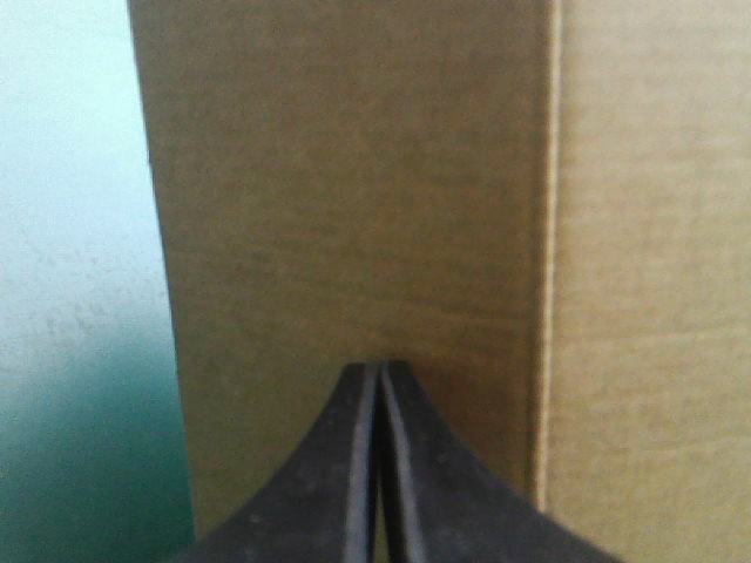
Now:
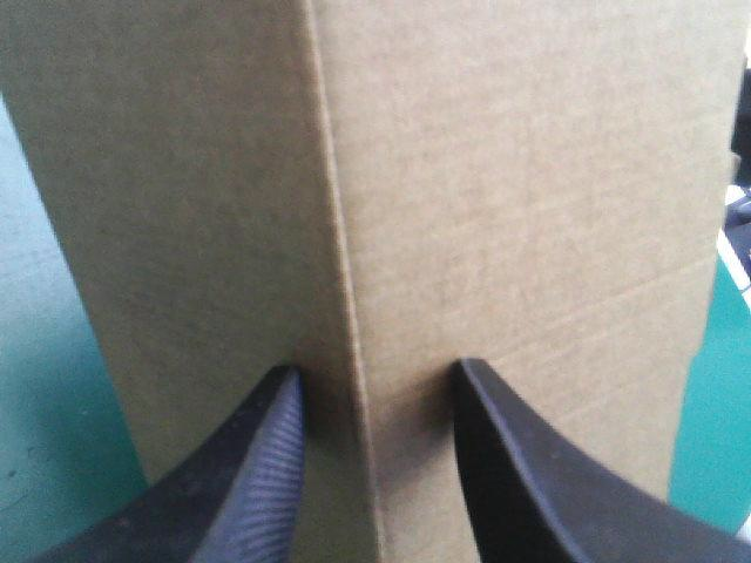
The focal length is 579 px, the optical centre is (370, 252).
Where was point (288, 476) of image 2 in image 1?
on the gripper
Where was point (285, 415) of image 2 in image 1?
on the gripper
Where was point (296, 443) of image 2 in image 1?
on the gripper
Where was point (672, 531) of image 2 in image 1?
on the gripper
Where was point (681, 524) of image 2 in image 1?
on the gripper
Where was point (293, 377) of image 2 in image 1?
on the gripper
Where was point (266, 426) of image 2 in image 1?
on the gripper
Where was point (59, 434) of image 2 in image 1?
out of view
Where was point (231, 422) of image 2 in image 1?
on the gripper
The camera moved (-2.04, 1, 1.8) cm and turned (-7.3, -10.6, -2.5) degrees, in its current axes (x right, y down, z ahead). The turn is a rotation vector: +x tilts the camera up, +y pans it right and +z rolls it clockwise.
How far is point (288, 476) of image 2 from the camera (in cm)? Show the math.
Same point in image 1: it moves with the camera, so can't triangulate
Estimated depth ≈ 10.3 cm
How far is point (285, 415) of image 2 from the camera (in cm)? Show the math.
Same point in image 1: it moves with the camera, so can't triangulate
Estimated depth ≈ 10.0 cm
